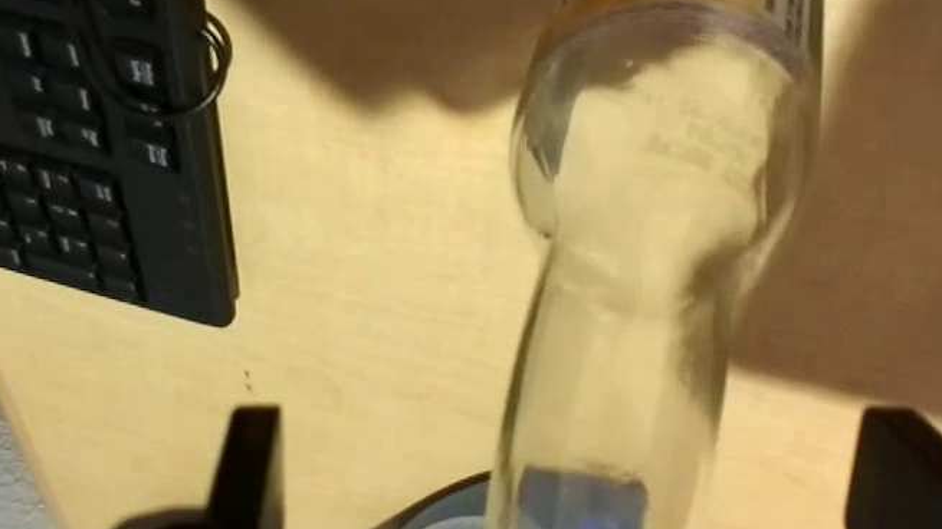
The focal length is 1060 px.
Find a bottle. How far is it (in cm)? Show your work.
Position in the image: (666, 109)
Edge pixels: (522, 209), (759, 268)
Apparent size = sqrt((759 - 522)^2 + (268 - 209)^2) = 244 px
Actual size ≈ 4.7 cm
Depth = focal length * actual size / apparent size = 1060 * 4.7 / 244 = 20.4 cm
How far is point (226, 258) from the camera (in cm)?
43.4
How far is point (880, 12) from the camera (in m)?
0.294
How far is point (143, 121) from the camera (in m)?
0.370
